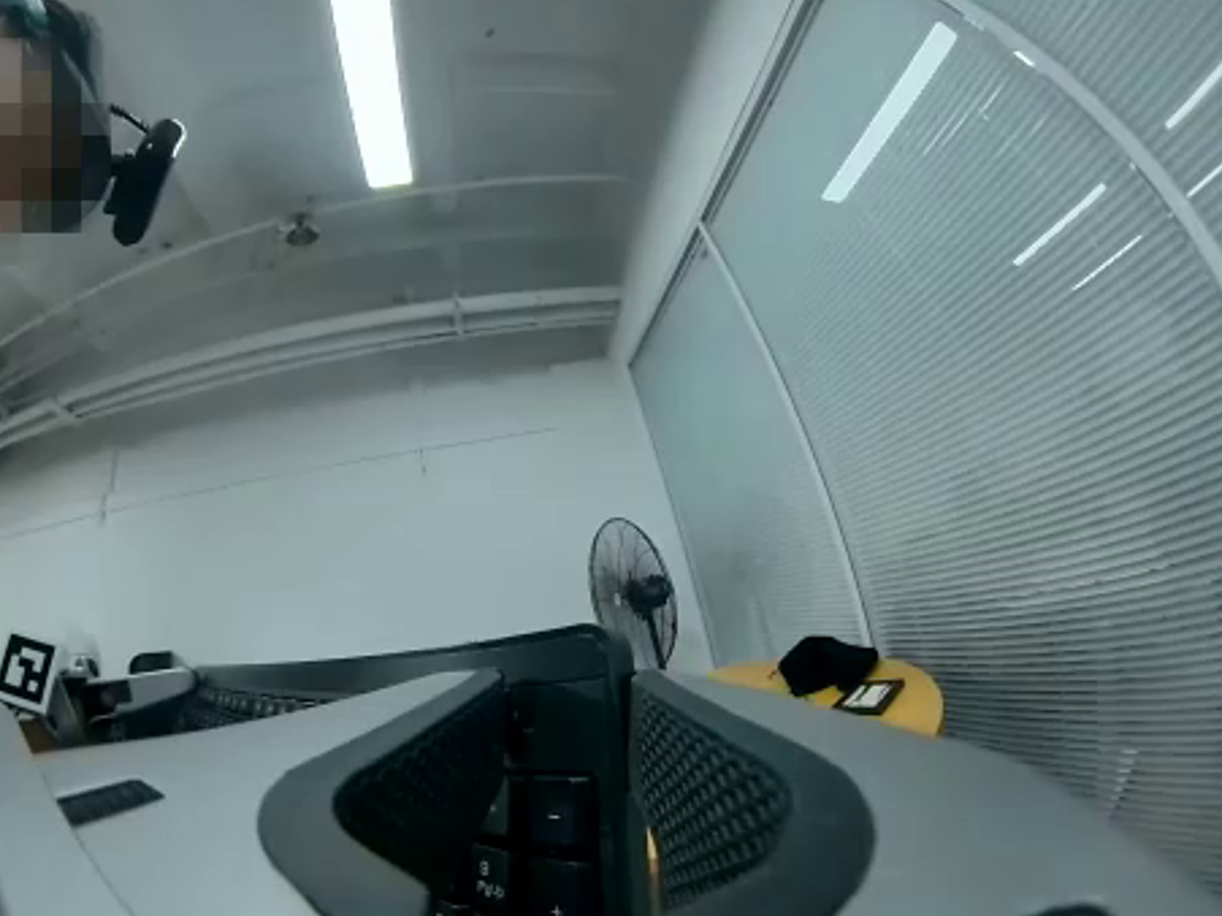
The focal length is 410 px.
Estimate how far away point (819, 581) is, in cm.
120.7
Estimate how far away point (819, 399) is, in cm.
110.7
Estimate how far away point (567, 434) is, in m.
2.43
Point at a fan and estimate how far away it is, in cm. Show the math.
Location: (627, 573)
Endpoints: (591, 597), (672, 590)
Span in the image = √((672 − 591)² + (597 − 590)²) = 81 px
Actual span ≈ 37.8 cm
Distance from the camera = focal length × actual span / span in the image = 410 × 37.8 / 81 = 191.3 cm
